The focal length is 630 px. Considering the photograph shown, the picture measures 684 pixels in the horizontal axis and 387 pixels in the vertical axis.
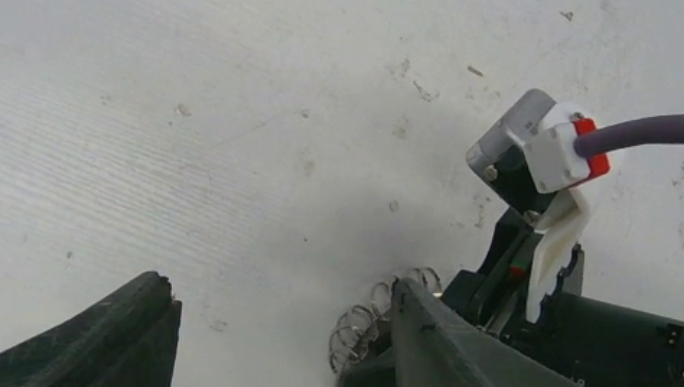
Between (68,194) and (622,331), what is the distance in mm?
266

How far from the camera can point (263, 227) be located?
0.354 m

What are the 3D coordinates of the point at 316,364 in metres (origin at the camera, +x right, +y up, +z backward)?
(-0.015, -0.098, -0.355)

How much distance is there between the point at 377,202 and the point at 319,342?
91 mm

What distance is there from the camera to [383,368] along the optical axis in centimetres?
30.6

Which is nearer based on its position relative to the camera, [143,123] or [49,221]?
[49,221]

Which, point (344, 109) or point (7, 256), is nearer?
point (7, 256)

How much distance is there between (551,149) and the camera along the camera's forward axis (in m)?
0.217

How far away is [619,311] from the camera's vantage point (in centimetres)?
25.2

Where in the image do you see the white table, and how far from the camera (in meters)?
[54,78], 0.322 meters

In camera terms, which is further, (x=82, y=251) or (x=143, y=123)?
(x=143, y=123)

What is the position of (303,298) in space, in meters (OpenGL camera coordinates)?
(-0.023, -0.060, -0.357)

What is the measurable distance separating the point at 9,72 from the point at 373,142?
20.7cm

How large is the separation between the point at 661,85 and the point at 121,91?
0.387 meters

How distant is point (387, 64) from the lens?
397 mm

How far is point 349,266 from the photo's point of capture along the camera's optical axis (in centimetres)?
37.0

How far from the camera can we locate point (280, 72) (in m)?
0.370

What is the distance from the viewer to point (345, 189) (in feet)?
1.232
